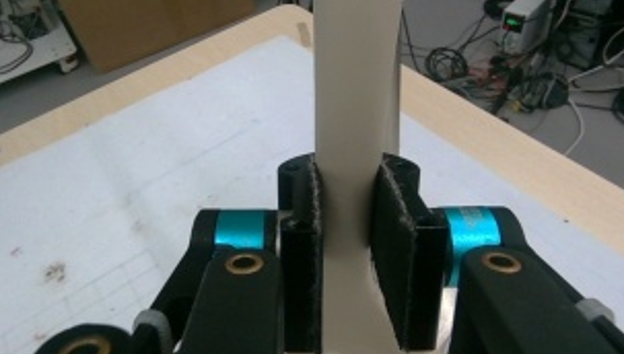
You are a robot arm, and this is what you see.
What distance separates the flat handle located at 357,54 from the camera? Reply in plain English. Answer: I'd estimate 0.087 m.
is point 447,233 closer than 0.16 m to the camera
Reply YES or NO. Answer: YES
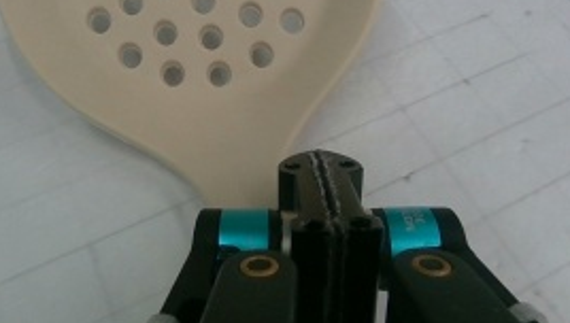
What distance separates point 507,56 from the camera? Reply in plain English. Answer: I'd estimate 0.150 m.
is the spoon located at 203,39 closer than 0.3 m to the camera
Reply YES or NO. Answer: YES
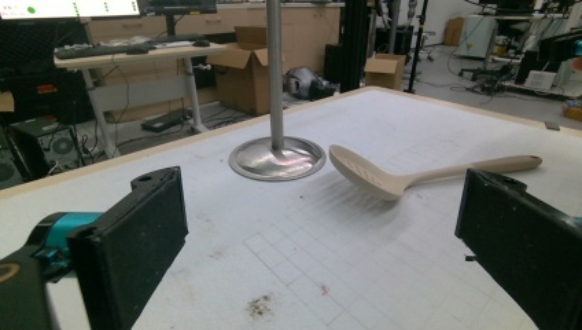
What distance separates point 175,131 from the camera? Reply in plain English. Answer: I'd estimate 2.181 m.
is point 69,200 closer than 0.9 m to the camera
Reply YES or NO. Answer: YES
